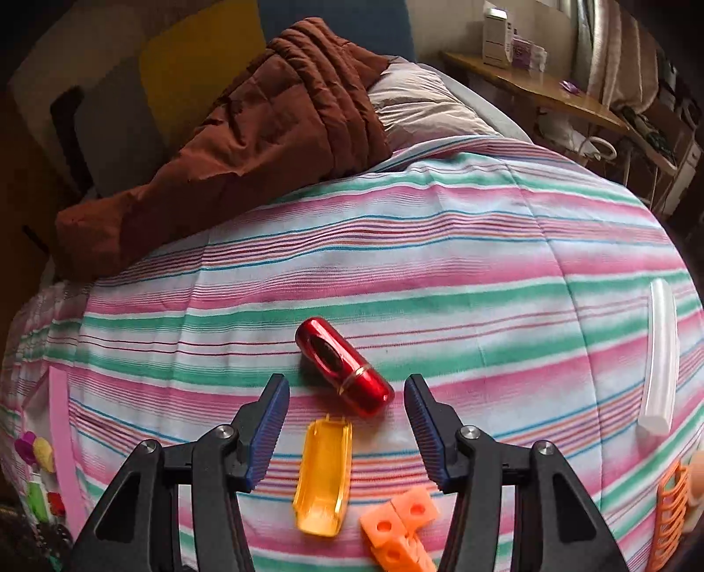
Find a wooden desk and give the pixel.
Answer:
(550, 92)

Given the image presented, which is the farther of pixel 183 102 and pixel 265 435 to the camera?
pixel 183 102

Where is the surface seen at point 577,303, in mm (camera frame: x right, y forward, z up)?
(193, 164, 4)

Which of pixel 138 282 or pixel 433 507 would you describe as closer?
pixel 433 507

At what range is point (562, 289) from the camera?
0.562 ft

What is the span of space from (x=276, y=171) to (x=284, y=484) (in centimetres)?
26.1

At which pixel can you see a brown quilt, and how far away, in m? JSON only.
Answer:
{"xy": [264, 127], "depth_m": 0.233}

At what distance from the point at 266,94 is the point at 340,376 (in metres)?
0.320

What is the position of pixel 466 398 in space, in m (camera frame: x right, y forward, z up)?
(0.075, 0.151, -0.057)

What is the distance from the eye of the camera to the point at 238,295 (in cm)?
20.8

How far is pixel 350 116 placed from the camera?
239 mm

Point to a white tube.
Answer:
(660, 356)

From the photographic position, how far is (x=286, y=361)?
0.179m

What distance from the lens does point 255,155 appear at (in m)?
0.229

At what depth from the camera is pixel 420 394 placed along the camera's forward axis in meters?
0.101

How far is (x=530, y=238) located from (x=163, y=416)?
1.139 ft

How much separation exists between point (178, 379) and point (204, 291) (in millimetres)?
80

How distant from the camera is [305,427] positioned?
15.8 cm

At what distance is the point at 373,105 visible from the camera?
31.0 cm

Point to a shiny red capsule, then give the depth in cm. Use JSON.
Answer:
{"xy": [346, 367], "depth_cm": 14.9}

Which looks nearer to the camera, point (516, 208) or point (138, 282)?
point (516, 208)
